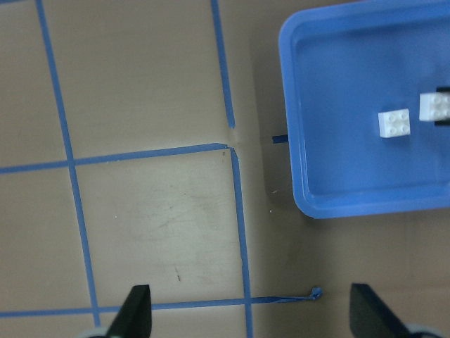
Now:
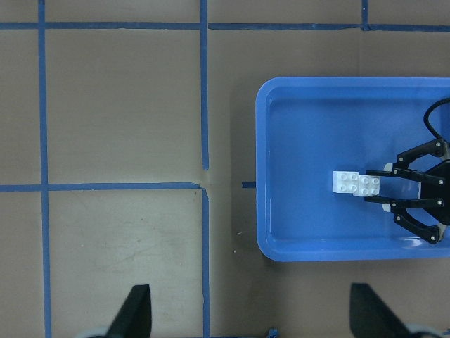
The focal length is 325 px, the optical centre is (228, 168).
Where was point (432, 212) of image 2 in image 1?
moved
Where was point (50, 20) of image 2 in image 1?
out of view
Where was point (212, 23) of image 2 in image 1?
out of view
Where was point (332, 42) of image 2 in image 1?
out of view
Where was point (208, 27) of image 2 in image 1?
out of view
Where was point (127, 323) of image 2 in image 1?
on the gripper
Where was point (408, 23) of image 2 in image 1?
out of view
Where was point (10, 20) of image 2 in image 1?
out of view
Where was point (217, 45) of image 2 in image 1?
out of view
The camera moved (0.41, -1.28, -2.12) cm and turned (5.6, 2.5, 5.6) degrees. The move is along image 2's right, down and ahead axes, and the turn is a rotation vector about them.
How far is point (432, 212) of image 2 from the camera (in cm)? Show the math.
In image 1: it moved, so can't triangulate
Estimated depth ≈ 41.8 cm
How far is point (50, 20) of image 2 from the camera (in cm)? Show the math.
In image 1: out of view, so can't triangulate
Estimated depth ≈ 48.5 cm
